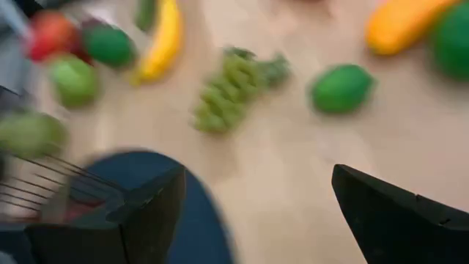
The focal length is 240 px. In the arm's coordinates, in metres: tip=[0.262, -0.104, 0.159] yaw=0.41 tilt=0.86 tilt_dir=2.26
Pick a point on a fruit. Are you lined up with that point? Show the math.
Fruit: pixel (341, 88)
Where the gripper would land, going straight down: (293, 217)
Offset right in the picture: about 0.067 m
Offset up in the picture: about 0.125 m
Picture right, in the arm's axes = (cos(yaw), sin(yaw)) = (cos(0.41), sin(0.41)) = (0.917, 0.399)
Picture up, in the arm's axes = (-sin(yaw), cos(yaw)) = (-0.399, 0.917)
Move = offset right * picture right + offset up * picture up = 0.067 * (0.917, 0.399) + 0.125 * (-0.399, 0.917) = (0.012, 0.141) m
Goal = tip + move = (0.262, -0.104) + (0.012, 0.141) = (0.274, 0.037) m
Distance to move = sqrt(0.012^2 + 0.141^2) = 0.142 m
Lined up (within 0.02 m)? 0.142 >= 0.02, so no
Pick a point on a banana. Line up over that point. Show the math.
Banana: pixel (157, 61)
Where the gripper would land, going straight down: (293, 217)
Offset right in the picture: about -0.189 m
Offset up in the picture: about 0.242 m
Picture right, in the arm's axes = (cos(yaw), sin(yaw)) = (cos(0.41), sin(0.41)) = (0.917, 0.399)
Picture up, in the arm's axes = (-sin(yaw), cos(yaw)) = (-0.399, 0.917)
Move = offset right * picture right + offset up * picture up = -0.189 * (0.917, 0.399) + 0.242 * (-0.399, 0.917) = (-0.270, 0.147) m
Goal = tip + move = (0.262, -0.104) + (-0.270, 0.147) = (-0.008, 0.043) m
Distance to move = sqrt((-0.270)^2 + 0.147^2) = 0.307 m
Lined up already (within 0.02 m)? 0.307 >= 0.02, so no
